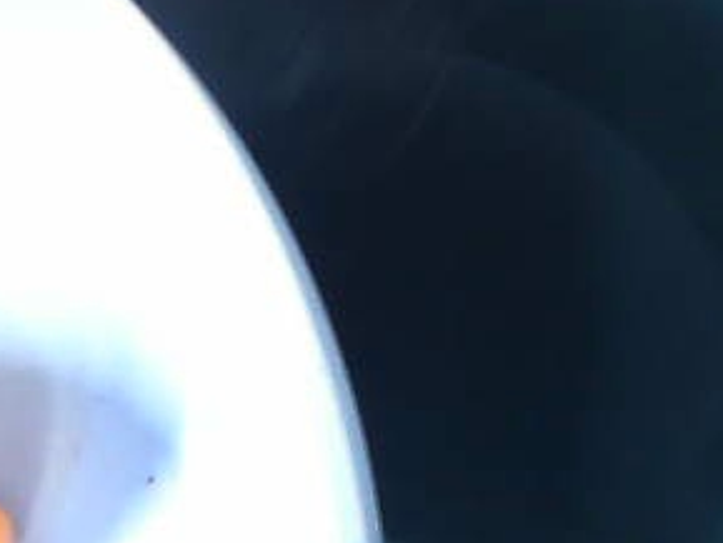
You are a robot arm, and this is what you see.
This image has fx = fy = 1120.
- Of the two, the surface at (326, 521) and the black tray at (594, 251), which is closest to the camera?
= surface at (326, 521)
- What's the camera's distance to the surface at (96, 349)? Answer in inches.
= 6.4
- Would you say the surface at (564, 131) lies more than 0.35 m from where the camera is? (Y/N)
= N
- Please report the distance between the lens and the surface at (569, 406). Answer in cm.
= 18.0
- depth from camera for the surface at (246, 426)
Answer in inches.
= 5.4
